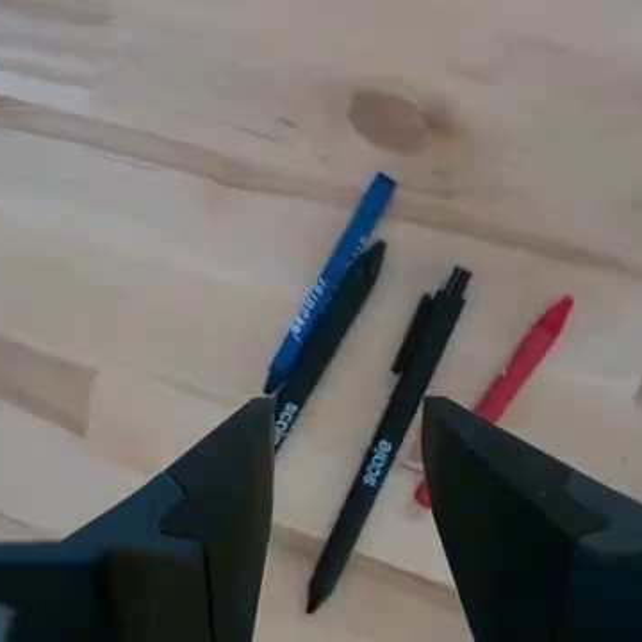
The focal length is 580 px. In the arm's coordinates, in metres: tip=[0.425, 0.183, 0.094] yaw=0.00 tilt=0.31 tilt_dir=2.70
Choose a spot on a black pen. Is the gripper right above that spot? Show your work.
Black pen: at (437, 311)
Where the gripper would land: (407, 316)
Offset right in the image ≈ 0.010 m
Offset up in the image ≈ 0.003 m
Image right, in the arm's axes = (cos(yaw), sin(yaw)) = (cos(0.00), sin(0.00)) = (1.000, 0.000)
Image up, in the arm's axes = (-sin(yaw), cos(yaw)) = (0.000, 1.000)
Move = offset right · image right + offset up · image up = 0.010 · (1.000, 0.000) + 0.003 · (0.000, 1.000) = (0.010, 0.003) m
New position = tip + move = (0.425, 0.183) + (0.010, 0.003) = (0.435, 0.186) m
Length of the move = √(0.010² + 0.003²) = 0.010 m
Lined up (within 0.02 m)? 0.010 < 0.02, so yes
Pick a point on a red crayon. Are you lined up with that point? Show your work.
Red crayon: at (544, 332)
Where the gripper would land: (407, 316)
Offset right in the image ≈ 0.044 m
Offset up in the image ≈ -0.003 m
Image right, in the arm's axes = (cos(yaw), sin(yaw)) = (cos(0.00), sin(0.00)) = (1.000, 0.000)
Image up, in the arm's axes = (-sin(yaw), cos(yaw)) = (0.000, 1.000)
Move = offset right · image right + offset up · image up = 0.044 · (1.000, 0.000) + (-0.003) · (0.000, 1.000) = (0.044, -0.003) m
New position = tip + move = (0.425, 0.183) + (0.044, -0.003) = (0.469, 0.180) m
Length of the move = √(0.044² + (-0.003)²) = 0.044 m
Lined up (within 0.02 m)? 0.044 ≥ 0.02, so no
